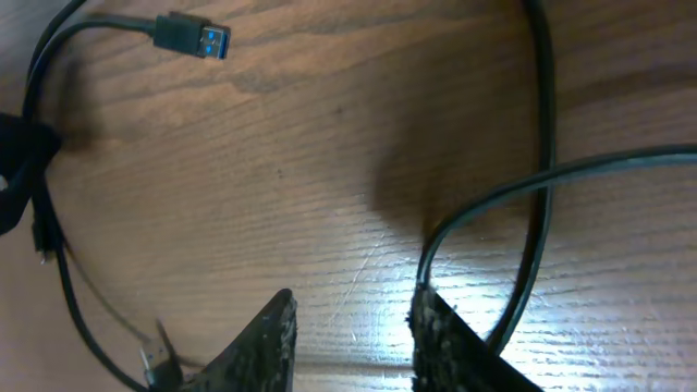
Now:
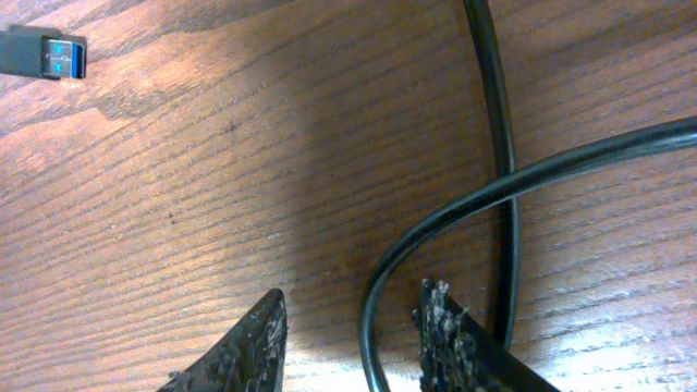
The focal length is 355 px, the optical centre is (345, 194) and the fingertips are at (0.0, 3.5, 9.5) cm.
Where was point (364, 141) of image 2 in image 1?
[441, 134]
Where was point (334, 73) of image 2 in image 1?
[425, 81]
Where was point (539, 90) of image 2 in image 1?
[581, 112]
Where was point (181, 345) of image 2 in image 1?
[273, 270]
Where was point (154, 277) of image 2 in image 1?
[259, 216]
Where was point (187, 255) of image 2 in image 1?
[289, 203]
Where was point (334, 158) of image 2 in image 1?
[417, 144]
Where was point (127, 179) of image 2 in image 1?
[249, 139]
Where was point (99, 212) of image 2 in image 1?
[222, 163]
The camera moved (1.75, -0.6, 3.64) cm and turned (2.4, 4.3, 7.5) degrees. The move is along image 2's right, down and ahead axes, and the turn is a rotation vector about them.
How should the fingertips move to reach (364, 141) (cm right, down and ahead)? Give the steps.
In image 1: (441, 134)
Lens distortion: small
Corrected for the turn = (441, 134) rotated by (-2.4, -4.3, -7.5) degrees = (405, 140)
Shift in x = 405 - 364 = 41 px
Pixels from centre = 405 - 345 = 60 px
Depth = (focal length × move right - pixels from centre × move ahead) / shift = (355 × 1.75 - 60 × 3.64) / 41 = (621.25 - 218.4) / 41 = 402.85 / 41 = 9.8 cm
Right of the camera = (x - centre x) × depth / focal length = (364 - 345) × 9.8 / 355 = 0.5 cm
Down from the camera = (y - centre y) × depth / focal length = (141 - 194) × 9.8 / 355 = -1.5 cm
Offset = (right, down, depth) - fingertips = (0.5, -1.5, 9.8) - (0.0, 3.5, 9.5) = (0.5, -5.0, 0.3) cm
Would closing now pinch that exact spot? no
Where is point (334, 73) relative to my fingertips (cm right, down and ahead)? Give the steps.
In image 1: (425, 81)
Lens distortion: small
Corrected for the turn = (425, 81) rotated by (-2.4, -4.3, -7.5) degrees = (383, 91)
Shift in x = 383 - 334 = 49 px
Pixels from centre = 383 - 345 = 38 px
Depth = (focal length × move right - pixels from centre × move ahead) / shift = (355 × 1.75 - 38 × 3.64) / 49 = (621.25 - 138.32) / 49 = 482.93 / 49 = 9.9 cm
Right of the camera = (x - centre x) × depth / focal length = (334 - 345) × 9.9 / 355 = -0.3 cm
Down from the camera = (y - centre y) × depth / focal length = (73 - 194) × 9.9 / 355 = -3.4 cm
Offset = (right, down, depth) - fingertips = (-0.3, -3.4, 9.9) - (0.0, 3.5, 9.5) = (-0.3, -6.9, 0.4) cm
Would closing now pinch that exact spot? no
